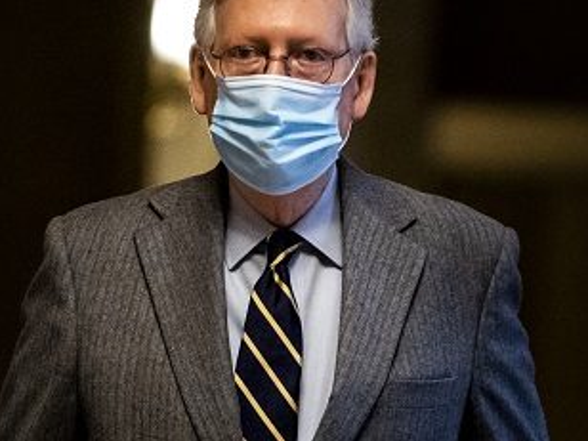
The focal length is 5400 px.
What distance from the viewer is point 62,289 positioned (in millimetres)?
5825

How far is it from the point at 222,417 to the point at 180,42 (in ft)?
19.4

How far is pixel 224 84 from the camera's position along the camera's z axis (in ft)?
19.0

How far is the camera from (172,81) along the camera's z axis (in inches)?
449

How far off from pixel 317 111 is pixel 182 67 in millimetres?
5754

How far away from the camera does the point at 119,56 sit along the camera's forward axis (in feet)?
37.4

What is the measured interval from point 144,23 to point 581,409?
1819 cm

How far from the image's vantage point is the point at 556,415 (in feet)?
96.0

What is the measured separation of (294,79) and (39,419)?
0.45 meters

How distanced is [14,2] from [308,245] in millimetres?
5389

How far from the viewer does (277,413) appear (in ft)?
18.8

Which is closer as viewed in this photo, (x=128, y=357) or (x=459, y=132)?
(x=128, y=357)

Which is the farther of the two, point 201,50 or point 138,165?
point 138,165

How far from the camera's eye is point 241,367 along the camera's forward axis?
18.9 feet

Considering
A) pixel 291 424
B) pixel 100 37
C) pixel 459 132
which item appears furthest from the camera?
pixel 459 132

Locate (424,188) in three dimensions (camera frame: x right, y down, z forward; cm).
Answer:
(37, -9, 1532)

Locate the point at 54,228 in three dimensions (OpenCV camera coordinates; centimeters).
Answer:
(-26, 1, 593)

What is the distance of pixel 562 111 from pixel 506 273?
49.4 ft

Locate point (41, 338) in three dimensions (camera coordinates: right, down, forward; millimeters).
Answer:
(-272, 127, 5806)

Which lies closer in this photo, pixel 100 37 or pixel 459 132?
pixel 100 37

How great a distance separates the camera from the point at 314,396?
5777 millimetres

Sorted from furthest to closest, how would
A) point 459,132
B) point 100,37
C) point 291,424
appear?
point 459,132 > point 100,37 > point 291,424

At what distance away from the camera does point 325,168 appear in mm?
5842
